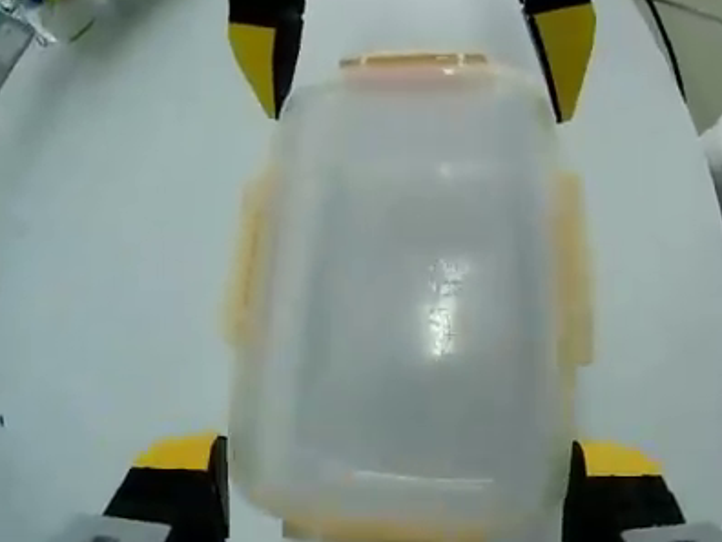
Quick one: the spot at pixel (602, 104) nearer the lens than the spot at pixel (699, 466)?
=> No
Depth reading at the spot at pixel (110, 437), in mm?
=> 210 millimetres
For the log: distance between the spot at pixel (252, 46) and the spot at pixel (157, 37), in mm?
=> 348 millimetres
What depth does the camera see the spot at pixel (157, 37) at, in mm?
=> 343 millimetres
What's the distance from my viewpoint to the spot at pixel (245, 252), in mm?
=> 216 millimetres
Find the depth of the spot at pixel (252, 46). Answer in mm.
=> 125 millimetres
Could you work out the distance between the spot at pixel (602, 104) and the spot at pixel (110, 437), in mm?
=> 397 millimetres
